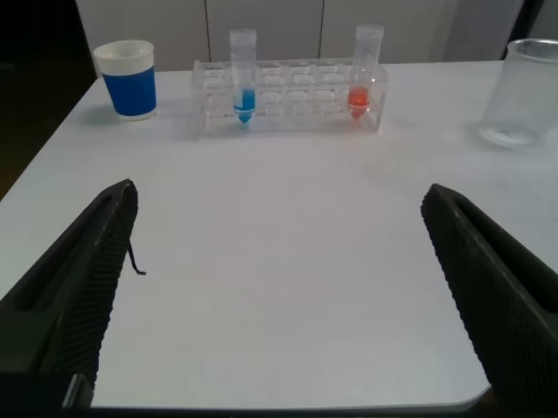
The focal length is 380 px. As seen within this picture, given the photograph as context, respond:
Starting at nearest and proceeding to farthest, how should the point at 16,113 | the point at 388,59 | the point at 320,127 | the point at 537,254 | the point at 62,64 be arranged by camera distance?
the point at 537,254, the point at 320,127, the point at 388,59, the point at 16,113, the point at 62,64

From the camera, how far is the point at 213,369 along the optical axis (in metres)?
0.250

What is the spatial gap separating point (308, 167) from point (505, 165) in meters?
0.222

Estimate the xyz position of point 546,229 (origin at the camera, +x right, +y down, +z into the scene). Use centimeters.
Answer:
(24.5, 1.9, 36.7)

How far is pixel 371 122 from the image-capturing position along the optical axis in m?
0.497

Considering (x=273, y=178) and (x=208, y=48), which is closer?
(x=273, y=178)

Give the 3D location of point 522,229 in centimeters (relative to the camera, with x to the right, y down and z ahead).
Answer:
(22.4, 1.9, 36.7)

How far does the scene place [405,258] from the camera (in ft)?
1.093

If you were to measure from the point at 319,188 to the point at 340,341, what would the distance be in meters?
0.175

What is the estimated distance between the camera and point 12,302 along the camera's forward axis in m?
0.069

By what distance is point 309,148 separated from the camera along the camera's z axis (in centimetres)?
46.4

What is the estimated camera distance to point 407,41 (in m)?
1.173

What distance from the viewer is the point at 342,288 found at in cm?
30.6

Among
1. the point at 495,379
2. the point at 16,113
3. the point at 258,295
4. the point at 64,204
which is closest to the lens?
the point at 495,379

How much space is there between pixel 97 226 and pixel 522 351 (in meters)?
0.097

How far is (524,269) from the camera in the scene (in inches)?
3.45

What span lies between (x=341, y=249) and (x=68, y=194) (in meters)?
0.288

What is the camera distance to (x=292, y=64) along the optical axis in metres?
0.511

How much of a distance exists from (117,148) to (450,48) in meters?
1.095

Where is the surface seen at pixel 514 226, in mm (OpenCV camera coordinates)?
(218, 17, 369)

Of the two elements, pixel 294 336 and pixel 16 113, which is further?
pixel 16 113

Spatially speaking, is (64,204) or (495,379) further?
(64,204)

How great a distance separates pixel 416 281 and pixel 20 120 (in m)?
2.449
